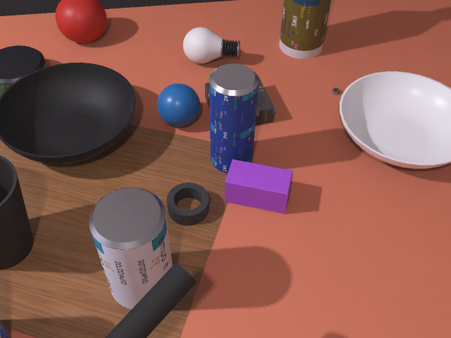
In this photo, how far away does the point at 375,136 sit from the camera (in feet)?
2.20

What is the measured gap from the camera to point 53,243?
562 millimetres

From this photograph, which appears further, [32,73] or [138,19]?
[138,19]

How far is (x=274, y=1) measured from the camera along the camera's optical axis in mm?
891

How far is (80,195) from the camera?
0.61m

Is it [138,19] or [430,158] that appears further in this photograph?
[138,19]

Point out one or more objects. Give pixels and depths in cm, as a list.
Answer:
- box (258,186): 57.0 cm
- bowl (66,113): 69.3 cm

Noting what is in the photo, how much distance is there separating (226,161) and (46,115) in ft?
0.86

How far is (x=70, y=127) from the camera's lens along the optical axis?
67.6cm

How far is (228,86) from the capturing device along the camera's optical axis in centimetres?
53.4

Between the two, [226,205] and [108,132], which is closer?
[226,205]

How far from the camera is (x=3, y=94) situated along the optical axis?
650 mm

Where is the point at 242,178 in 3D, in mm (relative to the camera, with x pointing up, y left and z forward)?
(-11, -19, 577)

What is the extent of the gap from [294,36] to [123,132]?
12.09 inches

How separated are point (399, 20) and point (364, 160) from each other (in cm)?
33.6

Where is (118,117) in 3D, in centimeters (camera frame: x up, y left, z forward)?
(6.9, 14.3, 67.6)

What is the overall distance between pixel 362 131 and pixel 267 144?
0.421 ft

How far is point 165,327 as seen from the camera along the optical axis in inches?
19.70
